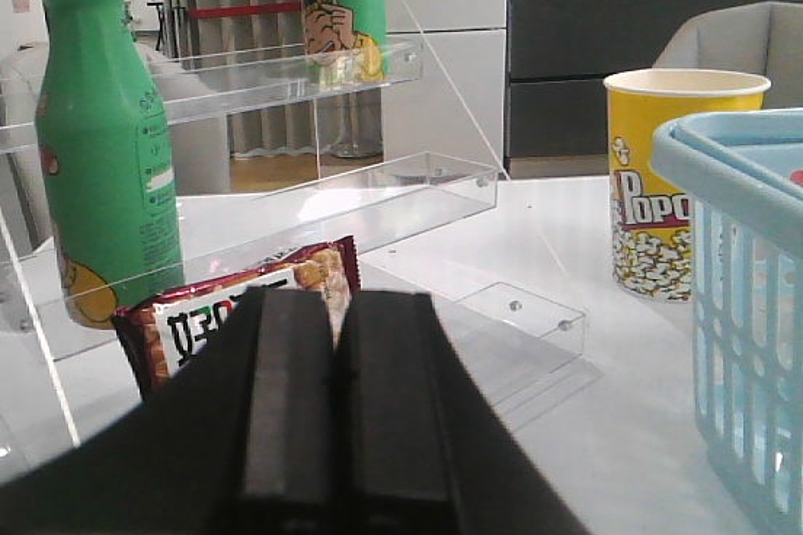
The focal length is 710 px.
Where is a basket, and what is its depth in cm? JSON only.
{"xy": [733, 160], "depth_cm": 31.5}
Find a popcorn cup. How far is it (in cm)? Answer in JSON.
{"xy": [652, 253], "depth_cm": 58.8}
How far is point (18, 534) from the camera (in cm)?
5.4
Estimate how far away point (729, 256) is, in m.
0.343
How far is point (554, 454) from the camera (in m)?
0.417
